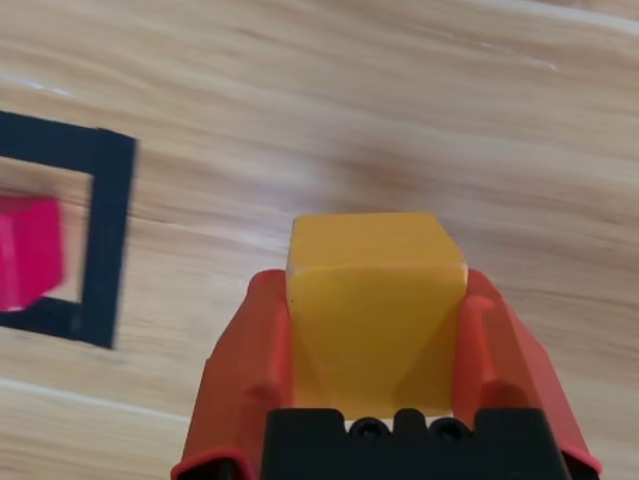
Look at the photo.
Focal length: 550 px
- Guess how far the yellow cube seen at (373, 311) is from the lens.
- Approximately 12.8 centimetres
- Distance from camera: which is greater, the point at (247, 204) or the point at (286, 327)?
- The point at (247, 204)
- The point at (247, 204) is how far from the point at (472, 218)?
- Approximately 10.0 centimetres
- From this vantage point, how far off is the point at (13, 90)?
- Approximately 24.6 centimetres
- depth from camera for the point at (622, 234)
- Approximately 23.8 centimetres
